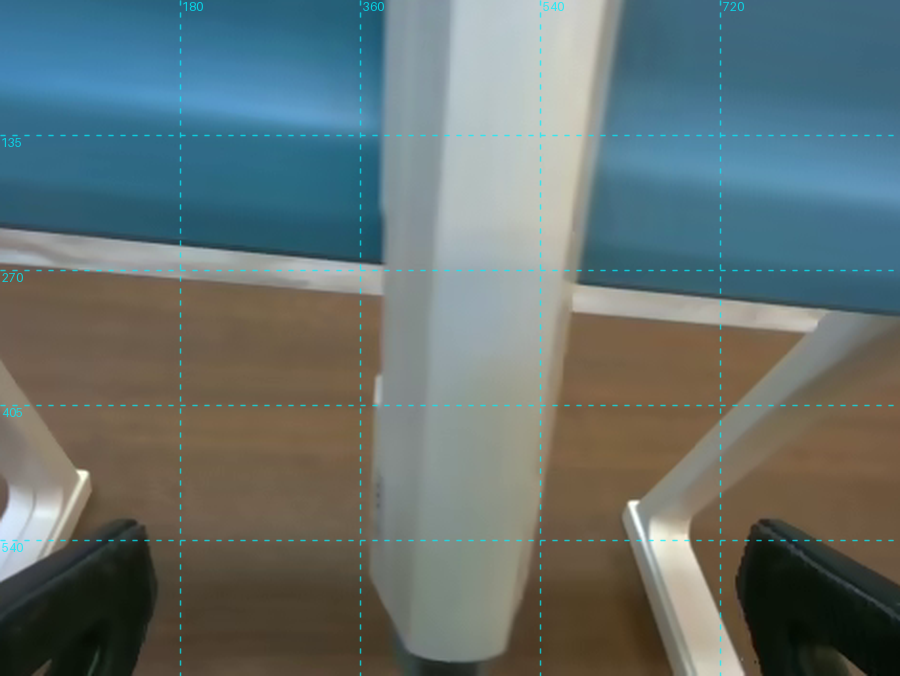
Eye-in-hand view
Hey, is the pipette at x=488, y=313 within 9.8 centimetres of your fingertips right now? Yes
